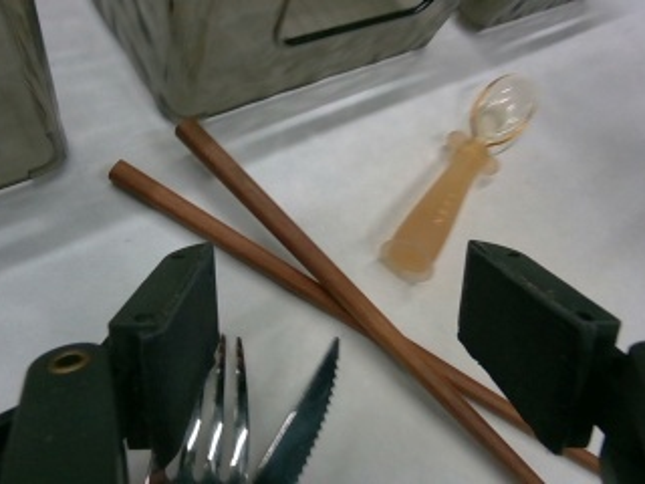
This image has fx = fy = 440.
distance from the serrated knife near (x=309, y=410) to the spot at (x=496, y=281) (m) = 0.08
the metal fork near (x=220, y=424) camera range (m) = 0.10
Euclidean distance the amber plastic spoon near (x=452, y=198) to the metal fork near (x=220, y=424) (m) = 0.12
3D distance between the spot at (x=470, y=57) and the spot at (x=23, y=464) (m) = 0.26
